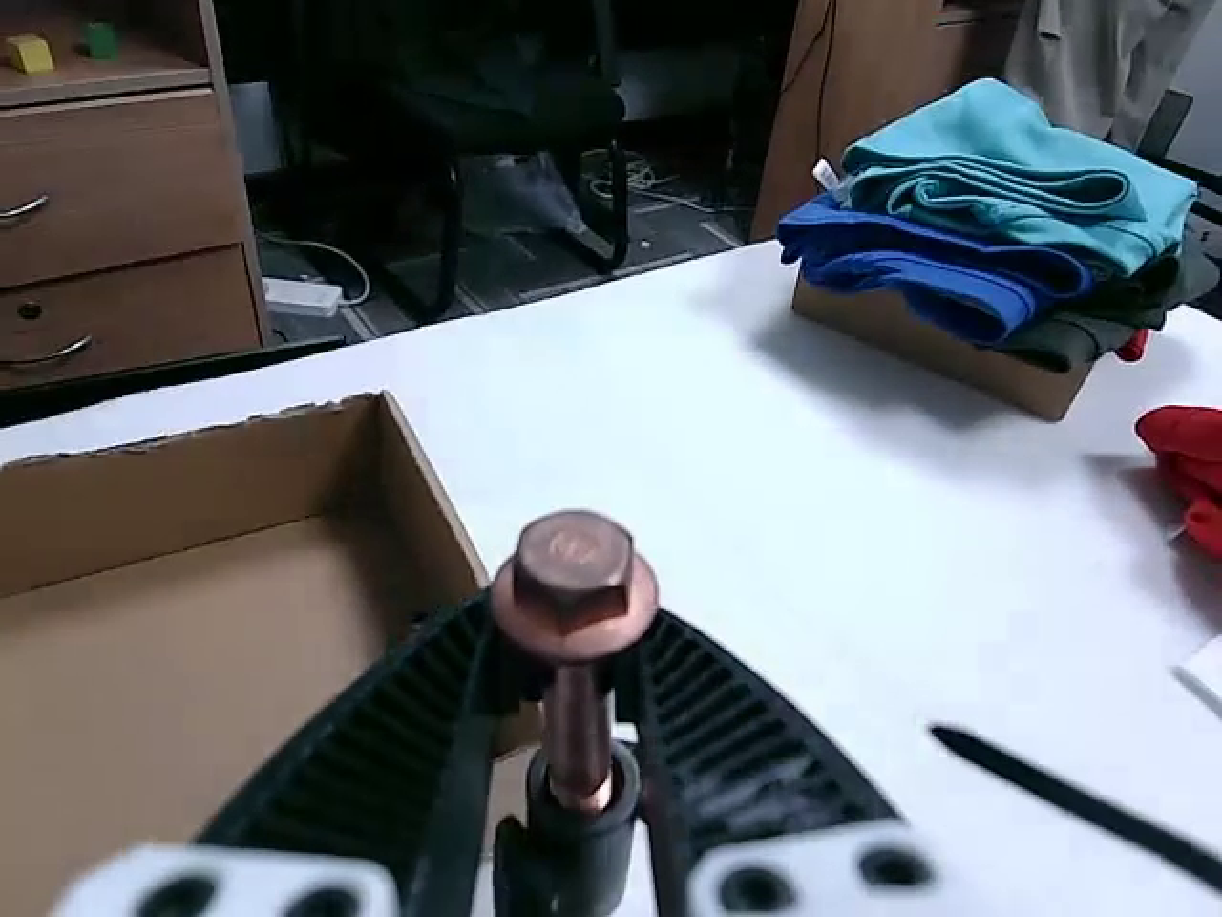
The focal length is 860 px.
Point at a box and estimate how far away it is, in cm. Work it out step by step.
Position in the image: (875, 319)
Edges: (797, 289), (1076, 397)
Size in pixels = sqrt((1076 - 797)^2 + (397 - 289)^2) = 299 px
Physical size ≈ 13.7 cm
Distance = focal length * physical size / size in pixels = 860 * 13.7 / 299 = 39.4 cm
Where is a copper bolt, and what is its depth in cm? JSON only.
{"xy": [575, 597], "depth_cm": 10.9}
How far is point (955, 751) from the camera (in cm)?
27.3
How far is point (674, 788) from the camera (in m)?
0.087
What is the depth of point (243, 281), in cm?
94.6
